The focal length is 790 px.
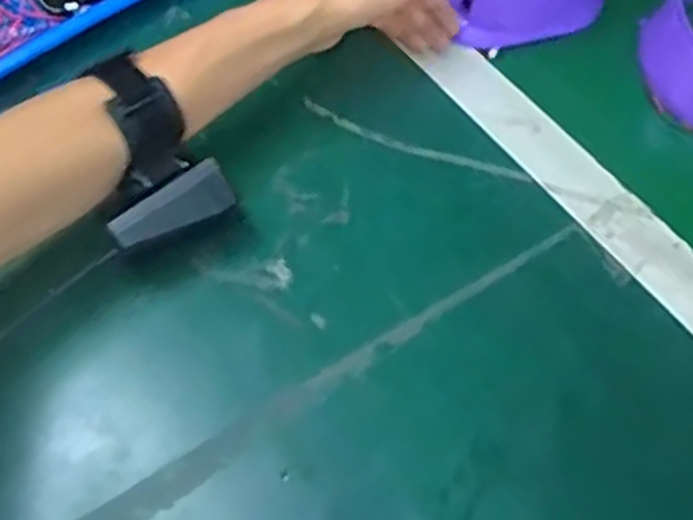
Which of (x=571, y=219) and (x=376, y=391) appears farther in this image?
(x=571, y=219)

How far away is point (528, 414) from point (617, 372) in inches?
2.02

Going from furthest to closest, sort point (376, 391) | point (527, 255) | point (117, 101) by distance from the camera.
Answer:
point (527, 255)
point (376, 391)
point (117, 101)

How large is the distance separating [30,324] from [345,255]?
6.82 inches

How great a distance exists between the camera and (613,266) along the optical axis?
18.00 inches

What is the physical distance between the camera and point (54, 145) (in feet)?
1.177

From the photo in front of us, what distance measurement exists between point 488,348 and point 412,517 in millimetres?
93

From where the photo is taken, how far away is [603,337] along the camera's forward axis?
1.425 ft

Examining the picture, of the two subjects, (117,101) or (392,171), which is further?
(392,171)

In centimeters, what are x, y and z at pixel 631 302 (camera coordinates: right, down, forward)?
(14.9, 1.9, 44.5)

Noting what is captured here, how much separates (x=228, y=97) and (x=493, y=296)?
0.179 meters

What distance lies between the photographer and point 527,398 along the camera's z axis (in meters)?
0.418

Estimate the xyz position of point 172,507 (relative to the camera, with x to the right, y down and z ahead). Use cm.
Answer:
(-8.3, 11.4, 38.9)

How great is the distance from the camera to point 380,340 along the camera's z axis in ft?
1.410

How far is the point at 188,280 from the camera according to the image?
1.418 ft

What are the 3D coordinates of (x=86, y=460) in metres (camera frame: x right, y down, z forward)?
(-0.128, 0.096, 0.396)

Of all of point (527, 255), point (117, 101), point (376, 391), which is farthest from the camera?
point (527, 255)

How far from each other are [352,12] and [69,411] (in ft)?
0.870

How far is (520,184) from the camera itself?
1.565 ft

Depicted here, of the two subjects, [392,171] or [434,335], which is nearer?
[434,335]

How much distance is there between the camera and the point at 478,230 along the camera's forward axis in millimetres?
463

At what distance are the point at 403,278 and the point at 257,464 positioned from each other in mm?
126

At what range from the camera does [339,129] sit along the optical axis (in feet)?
1.612
